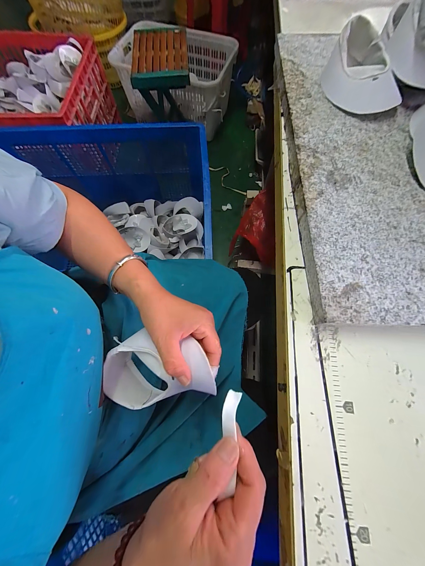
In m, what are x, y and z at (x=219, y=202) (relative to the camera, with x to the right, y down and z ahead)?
(0.041, -0.482, 1.195)

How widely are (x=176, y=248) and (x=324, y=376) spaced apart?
2.766 feet

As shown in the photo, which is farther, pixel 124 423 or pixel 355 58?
pixel 355 58

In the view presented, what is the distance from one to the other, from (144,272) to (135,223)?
2.455 feet

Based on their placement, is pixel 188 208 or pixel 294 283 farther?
pixel 188 208

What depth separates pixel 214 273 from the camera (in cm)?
48.4

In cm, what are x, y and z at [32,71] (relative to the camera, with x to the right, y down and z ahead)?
(-88.8, -104.8, 98.6)

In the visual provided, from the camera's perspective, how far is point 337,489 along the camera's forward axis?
187mm

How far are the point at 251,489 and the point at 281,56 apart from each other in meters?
0.646

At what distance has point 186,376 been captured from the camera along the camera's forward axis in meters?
0.214

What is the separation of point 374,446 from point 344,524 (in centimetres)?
7.3

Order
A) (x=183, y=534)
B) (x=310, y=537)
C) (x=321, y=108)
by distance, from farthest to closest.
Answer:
(x=321, y=108), (x=310, y=537), (x=183, y=534)

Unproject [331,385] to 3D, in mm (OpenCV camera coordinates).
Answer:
(130, 113, 219)

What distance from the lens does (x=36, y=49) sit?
40.04 inches

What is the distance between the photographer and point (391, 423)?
20.8 cm

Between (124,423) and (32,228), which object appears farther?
(124,423)

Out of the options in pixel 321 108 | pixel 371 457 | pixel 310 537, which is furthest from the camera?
pixel 321 108

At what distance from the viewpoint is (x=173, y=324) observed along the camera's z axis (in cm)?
22.0

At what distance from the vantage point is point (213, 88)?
1.023m

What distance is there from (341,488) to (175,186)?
1030mm

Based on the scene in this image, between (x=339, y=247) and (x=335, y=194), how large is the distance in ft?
0.270

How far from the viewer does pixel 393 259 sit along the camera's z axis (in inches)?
9.49

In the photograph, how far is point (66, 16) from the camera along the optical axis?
1170 millimetres
